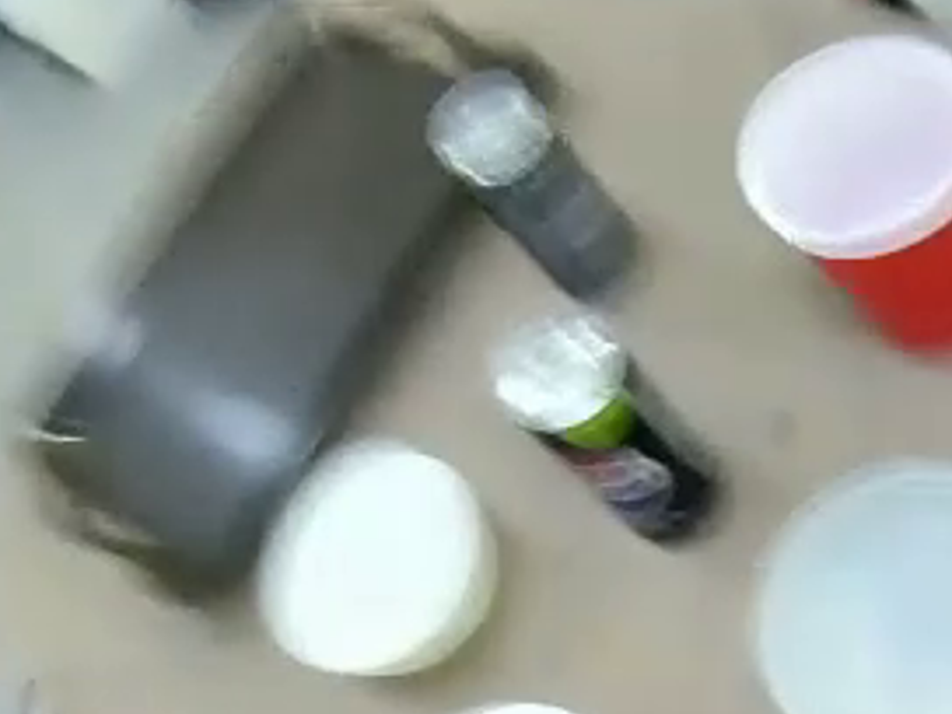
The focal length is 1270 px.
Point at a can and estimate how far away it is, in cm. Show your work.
Pixel: (568, 386)
Edges: (567, 460), (652, 393)
Size in the image = √((652 - 567)² + (460 - 393)²) = 108 px
True size ≈ 4.3 cm
Depth = focal length × true size / size in the image = 1270 × 4.3 / 108 = 50.6 cm
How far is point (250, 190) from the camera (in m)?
0.887
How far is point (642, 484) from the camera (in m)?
0.519
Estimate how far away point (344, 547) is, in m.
0.621
